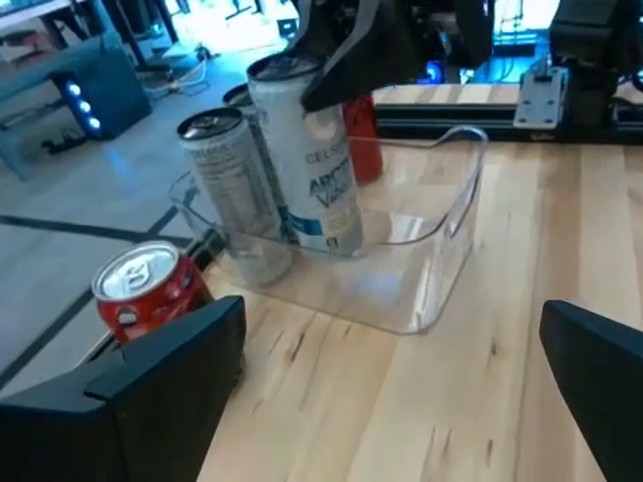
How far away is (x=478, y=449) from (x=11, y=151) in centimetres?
344.3

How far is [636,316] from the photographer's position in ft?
1.021

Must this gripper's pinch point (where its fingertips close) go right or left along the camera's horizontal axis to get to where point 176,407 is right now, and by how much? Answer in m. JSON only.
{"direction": "left", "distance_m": 0.044}

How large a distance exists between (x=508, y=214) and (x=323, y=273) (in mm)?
214

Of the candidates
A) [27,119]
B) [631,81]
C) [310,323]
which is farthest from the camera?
[27,119]

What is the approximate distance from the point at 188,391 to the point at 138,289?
0.692ft

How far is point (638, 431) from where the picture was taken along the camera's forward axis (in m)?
0.071

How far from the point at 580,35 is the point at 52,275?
2.269 meters

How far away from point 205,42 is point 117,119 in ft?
5.194

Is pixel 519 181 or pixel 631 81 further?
pixel 631 81

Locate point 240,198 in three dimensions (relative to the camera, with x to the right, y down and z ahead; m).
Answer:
(-0.067, -0.035, 0.369)

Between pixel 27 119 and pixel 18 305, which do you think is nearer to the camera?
pixel 18 305

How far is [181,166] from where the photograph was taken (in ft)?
8.781

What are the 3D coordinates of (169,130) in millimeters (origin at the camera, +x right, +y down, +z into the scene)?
(-1061, -777, 3143)

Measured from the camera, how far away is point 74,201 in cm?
262.0

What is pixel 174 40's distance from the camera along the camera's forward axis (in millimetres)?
4260

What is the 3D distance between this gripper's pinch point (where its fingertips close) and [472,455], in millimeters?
210

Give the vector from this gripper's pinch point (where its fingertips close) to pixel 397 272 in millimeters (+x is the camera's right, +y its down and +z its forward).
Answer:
(36, 3, 204)

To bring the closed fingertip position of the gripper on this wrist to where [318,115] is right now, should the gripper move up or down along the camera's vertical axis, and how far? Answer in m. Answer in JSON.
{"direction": "up", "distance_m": 0.101}

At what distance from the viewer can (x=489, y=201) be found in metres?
0.456

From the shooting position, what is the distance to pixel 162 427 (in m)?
0.072

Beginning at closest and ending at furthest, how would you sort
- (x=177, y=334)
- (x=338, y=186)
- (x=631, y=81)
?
(x=177, y=334) < (x=338, y=186) < (x=631, y=81)

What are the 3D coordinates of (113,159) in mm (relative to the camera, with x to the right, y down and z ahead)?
(-1364, -533, 2965)

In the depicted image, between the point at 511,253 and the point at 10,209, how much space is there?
308.0cm

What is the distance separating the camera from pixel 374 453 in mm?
282

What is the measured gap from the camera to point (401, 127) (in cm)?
60.5

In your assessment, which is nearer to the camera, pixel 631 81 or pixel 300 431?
pixel 300 431
